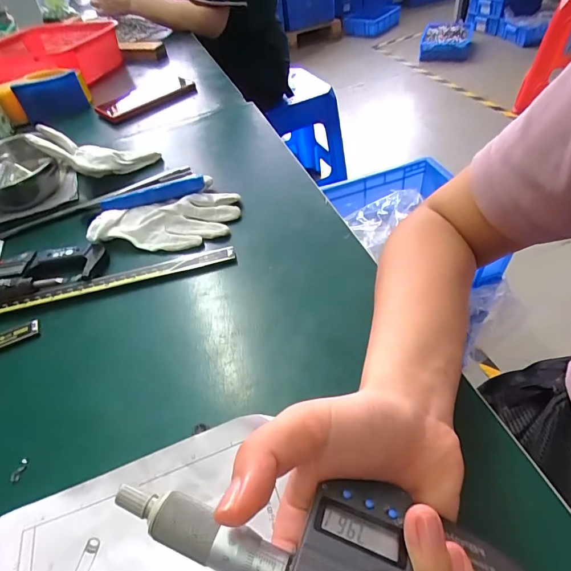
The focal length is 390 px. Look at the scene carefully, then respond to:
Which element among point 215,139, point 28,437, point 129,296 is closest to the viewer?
point 28,437

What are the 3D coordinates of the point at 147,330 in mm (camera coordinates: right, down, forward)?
(-118, 38, 329)

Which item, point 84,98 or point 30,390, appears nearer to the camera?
point 30,390

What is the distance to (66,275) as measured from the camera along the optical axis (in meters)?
0.367

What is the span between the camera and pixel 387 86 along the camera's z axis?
2348 mm

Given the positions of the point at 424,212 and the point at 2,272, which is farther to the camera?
the point at 2,272

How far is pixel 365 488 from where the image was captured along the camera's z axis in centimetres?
16.6

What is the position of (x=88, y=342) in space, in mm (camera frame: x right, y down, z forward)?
(-166, 48, 324)

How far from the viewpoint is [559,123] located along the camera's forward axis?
8.55 inches

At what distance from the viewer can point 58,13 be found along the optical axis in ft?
3.380

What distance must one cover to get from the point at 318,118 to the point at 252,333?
1.134 m

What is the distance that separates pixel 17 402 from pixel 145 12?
0.856 metres

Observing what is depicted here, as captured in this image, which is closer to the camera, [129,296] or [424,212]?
[424,212]

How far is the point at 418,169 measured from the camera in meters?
0.843

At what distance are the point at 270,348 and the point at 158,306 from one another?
113mm

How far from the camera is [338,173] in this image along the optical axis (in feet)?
5.225

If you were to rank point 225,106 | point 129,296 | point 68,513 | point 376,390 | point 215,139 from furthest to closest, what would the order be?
point 225,106 → point 215,139 → point 129,296 → point 68,513 → point 376,390

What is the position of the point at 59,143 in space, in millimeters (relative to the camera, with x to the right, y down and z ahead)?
(-262, -165, 446)

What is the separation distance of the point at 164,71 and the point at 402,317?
75.0 cm

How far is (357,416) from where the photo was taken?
168mm

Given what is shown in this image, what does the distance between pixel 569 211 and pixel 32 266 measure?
1.445 ft

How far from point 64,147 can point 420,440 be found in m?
0.481

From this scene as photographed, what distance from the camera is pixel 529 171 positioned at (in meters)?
0.238
